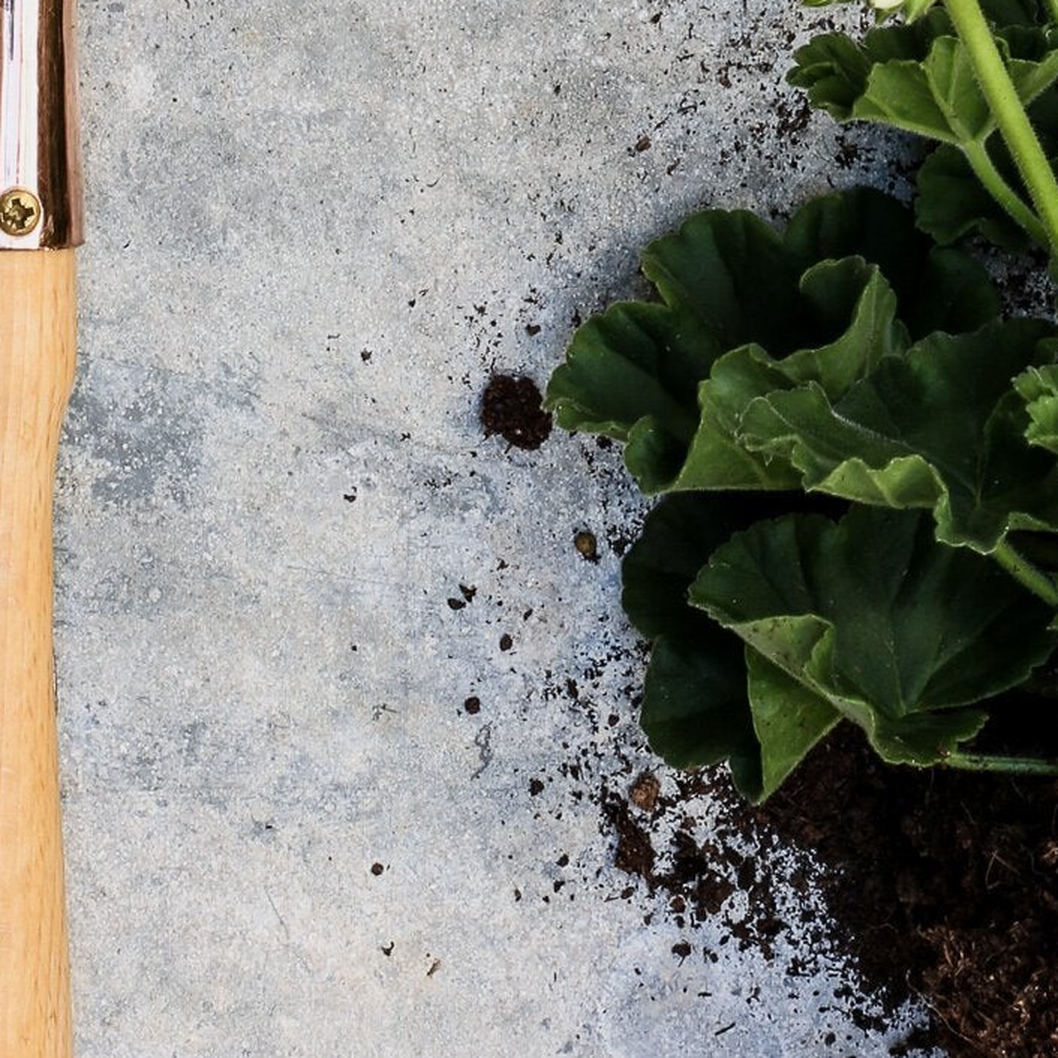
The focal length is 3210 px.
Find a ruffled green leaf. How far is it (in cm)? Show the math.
Location: (741, 309)
Opposite edges: (550, 408), (916, 233)
Apparent size = √((916 - 550)² + (408 - 233)²) = 406 px
Real size ≈ 6.1 cm
Depth = focal length · real size / apparent size = 3210 · 6.1 / 406 = 48.2 cm
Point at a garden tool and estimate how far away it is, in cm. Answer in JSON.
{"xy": [5, 561], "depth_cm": 48.5}
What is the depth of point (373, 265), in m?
0.51
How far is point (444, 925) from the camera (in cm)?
51.0
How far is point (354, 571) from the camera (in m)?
0.51
